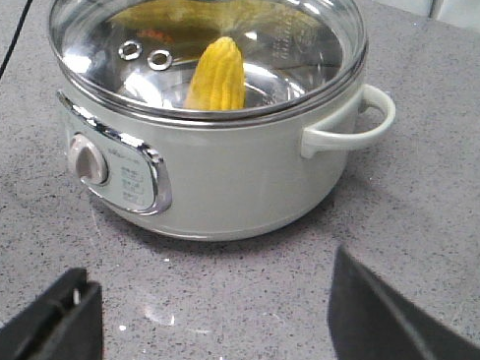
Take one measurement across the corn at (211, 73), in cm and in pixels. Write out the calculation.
Physical size ≈ 4.3 cm
Opposite edges: (194, 73), (243, 73)
Size in pixels = 243 − 194 = 49 px
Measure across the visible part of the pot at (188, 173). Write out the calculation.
Physical size ≈ 22.5 cm
Opposite edges: (61, 109), (379, 90)
Size in pixels = √((379 − 61)² + (109 − 90)²) = 319 px
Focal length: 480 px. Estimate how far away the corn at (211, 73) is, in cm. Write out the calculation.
Distance = focal length × physical size ÷ size in pixels = 480 × 4.3 ÷ 49 = 42.1 cm
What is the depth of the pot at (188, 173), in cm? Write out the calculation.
Distance = focal length × physical size ÷ size in pixels = 480 × 22.5 ÷ 319 = 33.9 cm
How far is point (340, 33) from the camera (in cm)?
37.7
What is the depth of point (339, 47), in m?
0.370
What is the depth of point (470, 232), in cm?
40.5
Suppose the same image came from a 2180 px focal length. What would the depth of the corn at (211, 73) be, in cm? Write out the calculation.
Distance = focal length × physical size ÷ size in pixels = 2180 × 4.3 ÷ 49 = 191.3 cm
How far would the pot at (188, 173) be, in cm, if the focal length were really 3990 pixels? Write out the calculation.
Distance = focal length × physical size ÷ size in pixels = 3990 × 22.5 ÷ 319 = 281.4 cm
